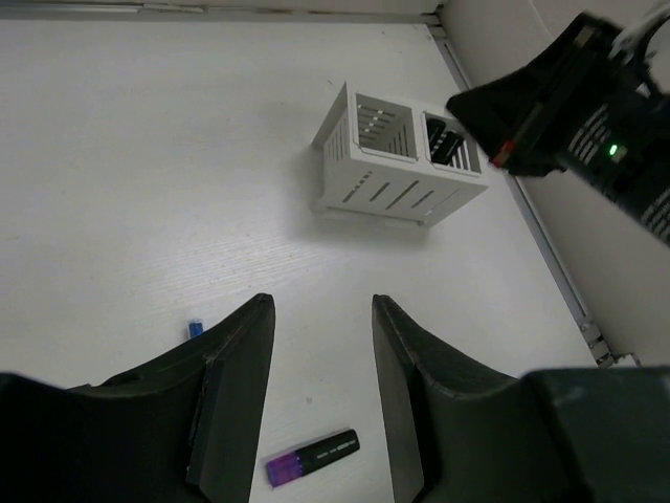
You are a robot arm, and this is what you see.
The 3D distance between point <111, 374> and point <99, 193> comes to 197 mm.
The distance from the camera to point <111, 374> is 400 mm.
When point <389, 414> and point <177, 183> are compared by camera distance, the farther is point <177, 183>.
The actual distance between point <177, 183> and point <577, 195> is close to 625 mm.
